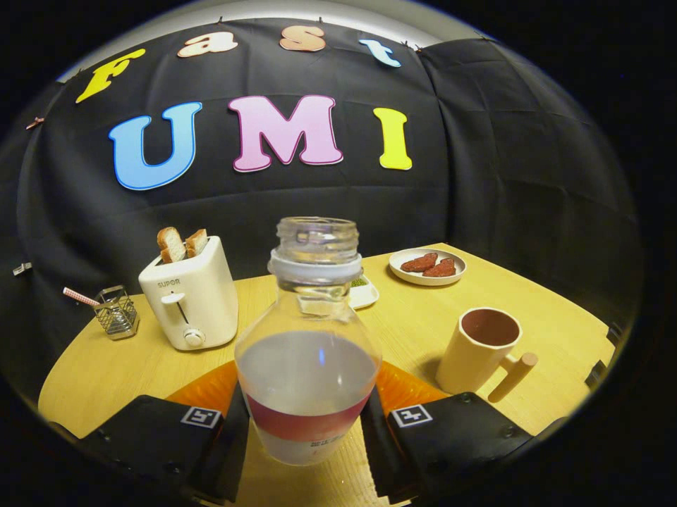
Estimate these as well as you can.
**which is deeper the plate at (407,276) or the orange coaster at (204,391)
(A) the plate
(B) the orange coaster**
A

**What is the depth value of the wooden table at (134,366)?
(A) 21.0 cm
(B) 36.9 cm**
A

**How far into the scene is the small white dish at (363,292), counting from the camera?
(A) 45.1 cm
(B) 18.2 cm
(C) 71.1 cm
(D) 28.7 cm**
A

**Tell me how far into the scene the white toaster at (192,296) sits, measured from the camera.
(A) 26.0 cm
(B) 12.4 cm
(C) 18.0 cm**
A

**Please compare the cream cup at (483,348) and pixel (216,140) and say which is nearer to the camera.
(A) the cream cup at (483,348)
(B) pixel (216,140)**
A

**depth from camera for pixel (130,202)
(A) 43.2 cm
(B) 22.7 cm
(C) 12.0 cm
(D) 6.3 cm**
A

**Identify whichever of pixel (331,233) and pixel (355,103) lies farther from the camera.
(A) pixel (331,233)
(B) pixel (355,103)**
B

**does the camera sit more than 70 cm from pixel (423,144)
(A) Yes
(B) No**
A

